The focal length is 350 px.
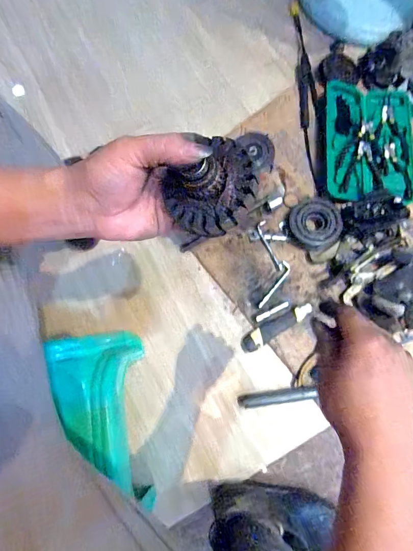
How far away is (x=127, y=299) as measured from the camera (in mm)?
779

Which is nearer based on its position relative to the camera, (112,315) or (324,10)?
(112,315)

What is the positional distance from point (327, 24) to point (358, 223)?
2.006 ft

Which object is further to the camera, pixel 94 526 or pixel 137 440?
pixel 137 440

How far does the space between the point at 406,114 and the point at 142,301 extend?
2.546 feet

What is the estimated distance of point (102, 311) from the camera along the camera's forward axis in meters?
0.774

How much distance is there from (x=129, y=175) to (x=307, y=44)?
91.9 cm

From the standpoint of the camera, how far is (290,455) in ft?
2.285

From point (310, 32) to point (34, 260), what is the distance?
92.5cm

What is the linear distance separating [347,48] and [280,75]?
0.689 feet

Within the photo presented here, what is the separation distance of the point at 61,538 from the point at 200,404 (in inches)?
15.97

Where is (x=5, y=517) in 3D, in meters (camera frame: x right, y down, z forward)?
(-0.187, 0.224, 0.325)

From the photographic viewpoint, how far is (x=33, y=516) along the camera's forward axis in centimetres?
33.1

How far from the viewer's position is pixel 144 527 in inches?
13.10

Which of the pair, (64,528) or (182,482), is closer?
(64,528)

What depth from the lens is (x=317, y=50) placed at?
3.003ft

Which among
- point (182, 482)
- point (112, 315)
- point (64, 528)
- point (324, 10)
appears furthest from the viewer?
point (324, 10)

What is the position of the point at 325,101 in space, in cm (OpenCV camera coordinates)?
(29.2, -42.7, 85.7)

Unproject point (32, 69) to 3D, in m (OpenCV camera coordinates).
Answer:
(-0.501, -0.594, 1.007)

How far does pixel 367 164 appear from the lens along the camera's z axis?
798 millimetres

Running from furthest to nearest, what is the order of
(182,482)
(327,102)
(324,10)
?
(324,10) → (327,102) → (182,482)

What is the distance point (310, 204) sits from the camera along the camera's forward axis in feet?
2.516

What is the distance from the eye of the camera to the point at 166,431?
2.272ft
